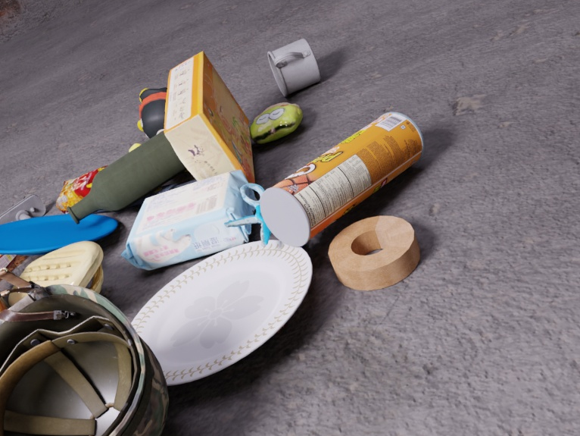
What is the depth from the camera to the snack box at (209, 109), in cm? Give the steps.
Opposite edges: (180, 63), (253, 181)
True size parallel to the image plane ≈ 20.5 cm
Apparent size = sqrt((253 - 180)^2 + (181 - 63)^2) = 139 px
Focal length ≈ 690 px
Distance from the camera = focal length * true size / apparent size = 690 * 20.5 / 139 = 101.8 cm
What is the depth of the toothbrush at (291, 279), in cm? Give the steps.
Opposite edges: (284, 244), (278, 329)
True size parallel to the image plane ≈ 9.8 cm
Apparent size = sqrt((284 - 278)^2 + (329 - 244)^2) = 85 px
Distance from the camera = focal length * true size / apparent size = 690 * 9.8 / 85 = 79.6 cm
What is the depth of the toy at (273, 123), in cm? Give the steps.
Opposite edges: (250, 132), (302, 111)
True size parallel to the image plane ≈ 9.0 cm
Apparent size = sqrt((302 - 250)^2 + (132 - 111)^2) = 56 px
Distance from the camera = focal length * true size / apparent size = 690 * 9.0 / 56 = 110.9 cm
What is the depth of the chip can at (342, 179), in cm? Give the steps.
Opposite edges: (268, 229), (419, 128)
True size parallel to the image plane ≈ 21.6 cm
Apparent size = sqrt((419 - 268)^2 + (229 - 128)^2) = 182 px
Distance from the camera = focal length * true size / apparent size = 690 * 21.6 / 182 = 81.9 cm
